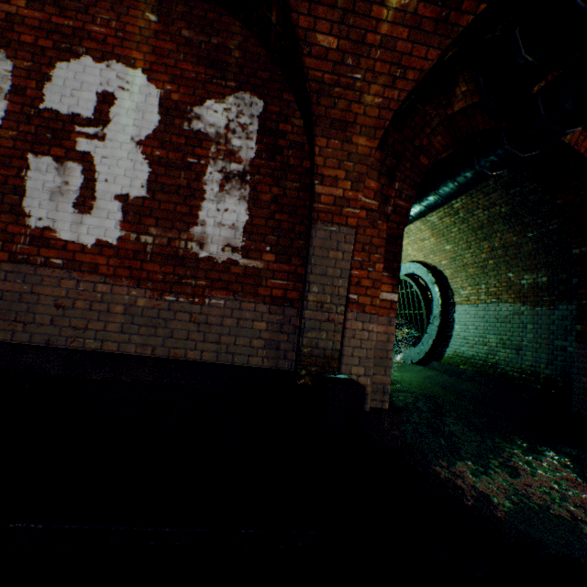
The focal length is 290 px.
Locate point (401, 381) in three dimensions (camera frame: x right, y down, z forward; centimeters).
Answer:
(292, 237, 795)

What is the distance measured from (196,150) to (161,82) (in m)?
0.82

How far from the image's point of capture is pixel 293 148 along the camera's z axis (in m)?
3.26

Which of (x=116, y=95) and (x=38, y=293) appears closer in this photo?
(x=38, y=293)

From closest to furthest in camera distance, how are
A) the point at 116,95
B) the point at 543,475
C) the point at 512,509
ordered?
the point at 512,509, the point at 116,95, the point at 543,475

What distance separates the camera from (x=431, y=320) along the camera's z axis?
28.3ft

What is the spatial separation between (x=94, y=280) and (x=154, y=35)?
2.68 meters

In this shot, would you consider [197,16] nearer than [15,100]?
No

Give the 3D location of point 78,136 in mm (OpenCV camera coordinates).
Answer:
(-2167, -1585, 2957)

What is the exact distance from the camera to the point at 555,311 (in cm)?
542

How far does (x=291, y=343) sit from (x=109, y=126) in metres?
2.92

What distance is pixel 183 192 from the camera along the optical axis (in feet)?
10.1

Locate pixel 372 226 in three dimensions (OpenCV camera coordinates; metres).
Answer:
(0.87, -0.74, 3.22)

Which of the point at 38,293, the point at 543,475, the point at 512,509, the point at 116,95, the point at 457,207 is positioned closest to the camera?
the point at 512,509

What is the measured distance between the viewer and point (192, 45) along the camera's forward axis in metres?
3.19

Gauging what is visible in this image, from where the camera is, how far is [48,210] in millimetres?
2871

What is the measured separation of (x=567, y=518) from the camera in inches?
101

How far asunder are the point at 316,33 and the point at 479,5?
1.45 meters

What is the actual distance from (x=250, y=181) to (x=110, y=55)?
192cm

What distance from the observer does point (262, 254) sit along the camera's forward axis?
3133 millimetres

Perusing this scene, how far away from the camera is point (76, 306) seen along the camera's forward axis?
285cm

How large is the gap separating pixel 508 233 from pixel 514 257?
53 centimetres

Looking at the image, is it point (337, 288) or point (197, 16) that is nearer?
point (337, 288)
